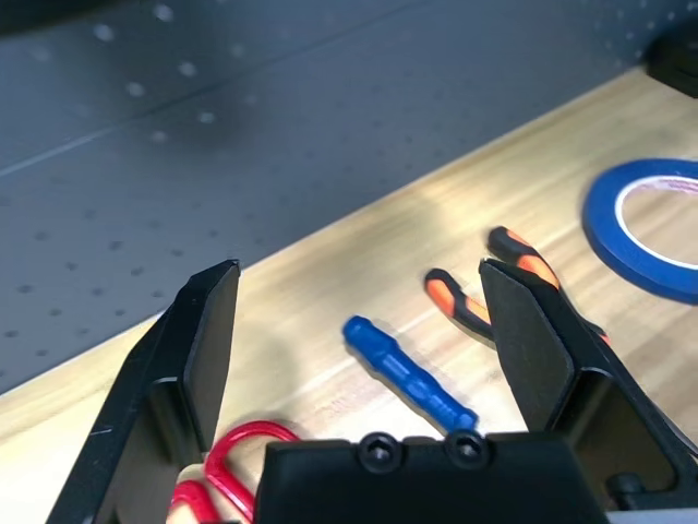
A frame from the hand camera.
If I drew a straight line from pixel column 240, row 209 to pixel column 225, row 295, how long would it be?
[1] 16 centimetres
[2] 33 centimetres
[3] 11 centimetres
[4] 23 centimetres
1
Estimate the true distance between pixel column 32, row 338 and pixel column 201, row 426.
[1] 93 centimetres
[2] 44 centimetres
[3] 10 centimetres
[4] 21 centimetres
4
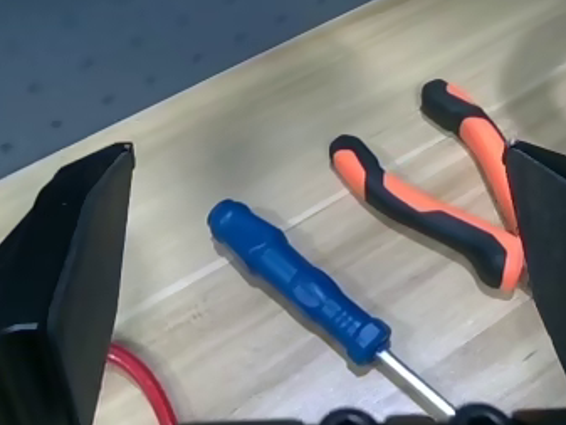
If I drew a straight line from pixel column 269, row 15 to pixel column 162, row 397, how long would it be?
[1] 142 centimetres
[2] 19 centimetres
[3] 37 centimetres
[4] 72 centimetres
2
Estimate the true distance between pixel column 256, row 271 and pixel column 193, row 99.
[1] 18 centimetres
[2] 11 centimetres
2
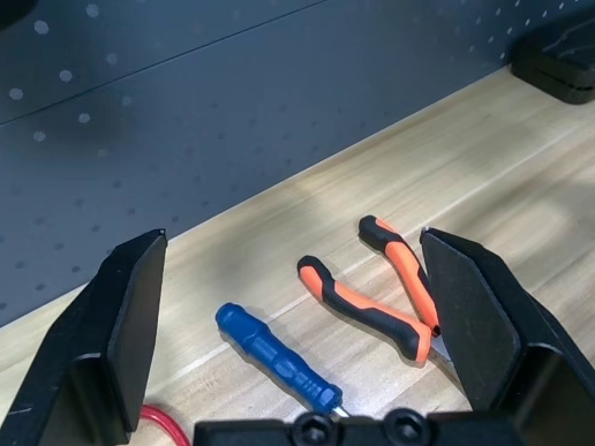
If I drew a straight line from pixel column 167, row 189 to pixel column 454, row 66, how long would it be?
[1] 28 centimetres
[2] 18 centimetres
1
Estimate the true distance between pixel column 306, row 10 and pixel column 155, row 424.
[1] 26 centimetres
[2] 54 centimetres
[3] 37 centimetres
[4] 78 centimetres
1
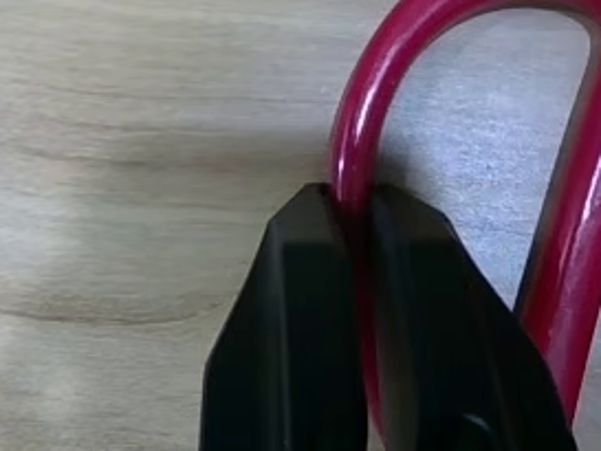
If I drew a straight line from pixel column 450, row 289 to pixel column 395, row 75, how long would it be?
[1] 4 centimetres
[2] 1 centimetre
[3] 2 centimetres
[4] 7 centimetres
1
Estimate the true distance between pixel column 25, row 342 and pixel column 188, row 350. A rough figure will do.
3 centimetres
